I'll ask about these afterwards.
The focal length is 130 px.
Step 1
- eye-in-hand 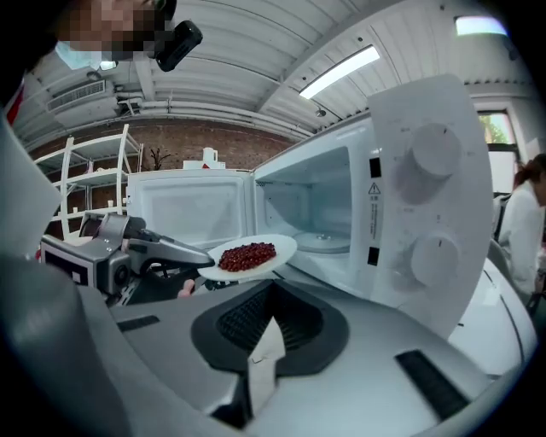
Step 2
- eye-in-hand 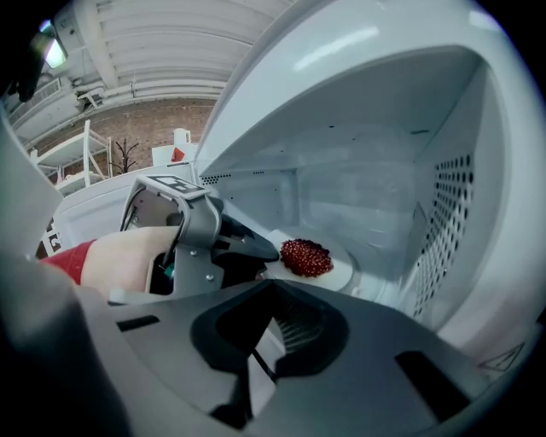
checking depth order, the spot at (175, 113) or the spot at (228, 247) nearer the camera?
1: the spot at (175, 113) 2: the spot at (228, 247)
2
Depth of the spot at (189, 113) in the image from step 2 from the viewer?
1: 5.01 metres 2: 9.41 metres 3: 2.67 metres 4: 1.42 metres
4
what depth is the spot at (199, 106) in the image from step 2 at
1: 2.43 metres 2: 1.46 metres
2
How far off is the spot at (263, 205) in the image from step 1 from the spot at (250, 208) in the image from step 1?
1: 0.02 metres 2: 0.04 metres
2
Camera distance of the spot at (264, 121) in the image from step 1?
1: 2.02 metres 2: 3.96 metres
1
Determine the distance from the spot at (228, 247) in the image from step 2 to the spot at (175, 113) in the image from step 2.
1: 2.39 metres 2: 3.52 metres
1
